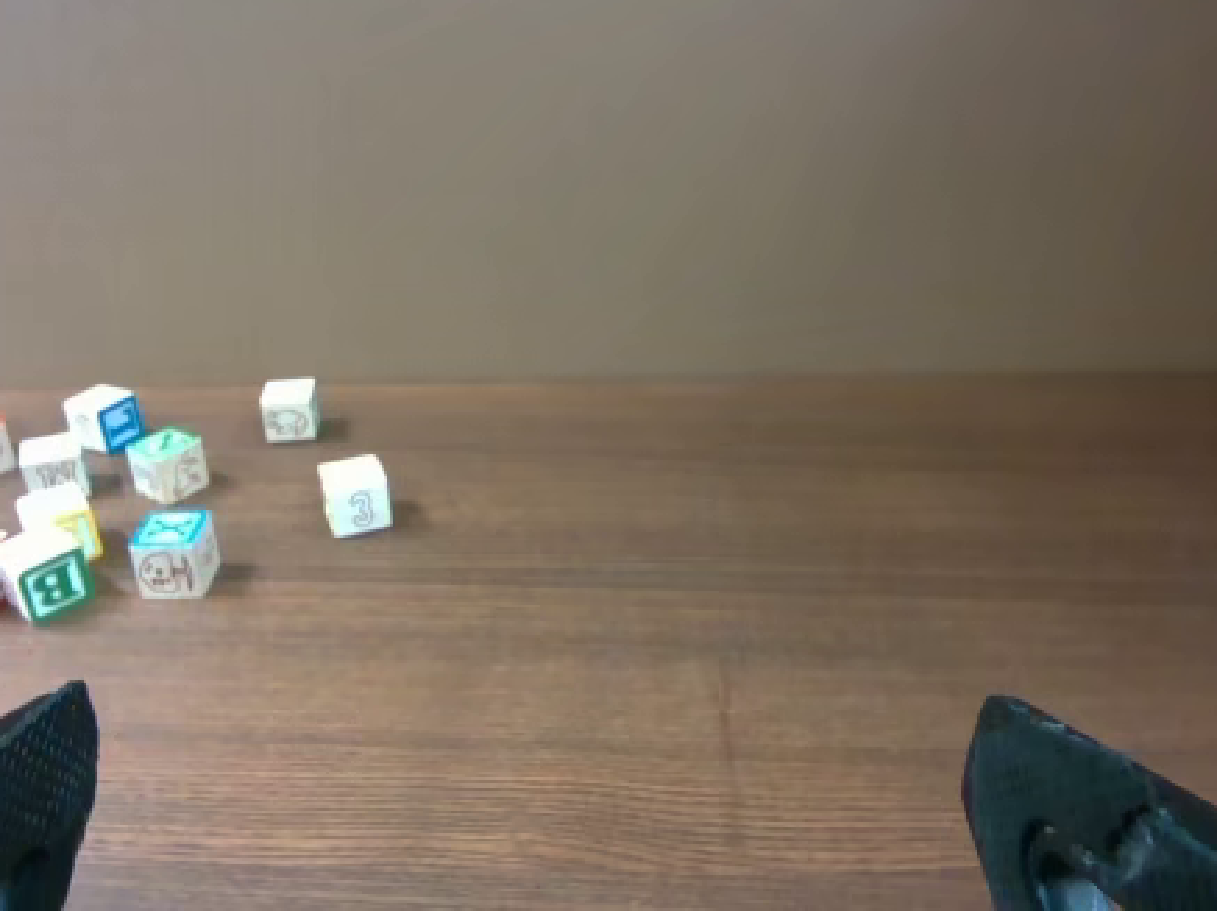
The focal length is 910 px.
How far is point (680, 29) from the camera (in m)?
0.542
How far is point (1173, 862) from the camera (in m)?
0.066
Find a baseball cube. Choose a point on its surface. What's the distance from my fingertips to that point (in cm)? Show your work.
Where the fingertips would meet: pixel (529, 739), depth ≈ 9.5 cm
Baseball cube: pixel (171, 539), depth ≈ 41.1 cm
Forward = object depth - fingertip depth = 41.1 - 9.5 = 31.6 cm
Right of the fingertips ≈ -16.4 cm
Down from the fingertips ≈ 2.5 cm
Total distance = √(forward² + right² + down²) = √(31.6² + (-16.4)² + 2.5²) = 35.7 cm
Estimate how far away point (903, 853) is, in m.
0.289
